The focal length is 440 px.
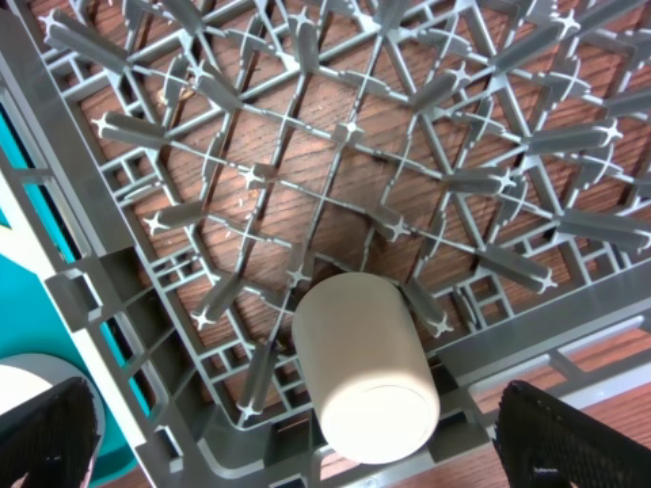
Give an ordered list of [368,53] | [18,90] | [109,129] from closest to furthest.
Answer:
1. [109,129]
2. [18,90]
3. [368,53]

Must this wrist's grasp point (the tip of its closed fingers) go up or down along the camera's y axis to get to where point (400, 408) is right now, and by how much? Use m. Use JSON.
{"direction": "down", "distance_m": 0.040}

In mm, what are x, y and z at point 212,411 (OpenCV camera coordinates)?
(-77, 114, 294)

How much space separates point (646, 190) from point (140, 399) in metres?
0.331

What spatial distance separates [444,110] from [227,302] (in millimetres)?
177

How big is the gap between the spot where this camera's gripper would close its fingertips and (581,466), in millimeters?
52

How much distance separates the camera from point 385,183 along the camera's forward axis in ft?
0.949

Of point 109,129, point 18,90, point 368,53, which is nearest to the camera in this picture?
point 109,129

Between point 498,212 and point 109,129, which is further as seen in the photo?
point 498,212

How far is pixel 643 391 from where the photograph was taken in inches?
12.93

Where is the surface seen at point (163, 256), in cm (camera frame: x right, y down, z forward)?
(-10.9, 0.9, 29.0)

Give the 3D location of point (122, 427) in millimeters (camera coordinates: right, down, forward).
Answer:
(-102, 93, 215)

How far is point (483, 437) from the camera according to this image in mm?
221

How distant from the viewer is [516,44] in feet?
0.775

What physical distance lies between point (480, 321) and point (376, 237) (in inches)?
3.52

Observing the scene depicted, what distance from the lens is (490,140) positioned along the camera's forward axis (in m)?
0.290

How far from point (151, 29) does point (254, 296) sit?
190 mm

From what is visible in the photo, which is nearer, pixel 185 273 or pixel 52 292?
pixel 52 292

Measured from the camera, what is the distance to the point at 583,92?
27.7 centimetres

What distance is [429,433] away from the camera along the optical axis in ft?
0.687

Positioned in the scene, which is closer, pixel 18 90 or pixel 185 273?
pixel 18 90

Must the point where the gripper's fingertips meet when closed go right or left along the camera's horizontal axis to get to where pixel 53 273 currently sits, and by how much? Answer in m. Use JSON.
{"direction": "left", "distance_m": 0.125}

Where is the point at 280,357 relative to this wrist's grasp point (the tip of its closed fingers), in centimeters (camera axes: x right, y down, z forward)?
(-2.4, 4.3, 20.5)

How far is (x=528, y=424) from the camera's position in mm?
86

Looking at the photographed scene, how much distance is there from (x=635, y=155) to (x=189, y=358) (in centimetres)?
32.5

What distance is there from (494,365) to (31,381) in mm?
302

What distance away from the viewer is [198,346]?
1.003 feet
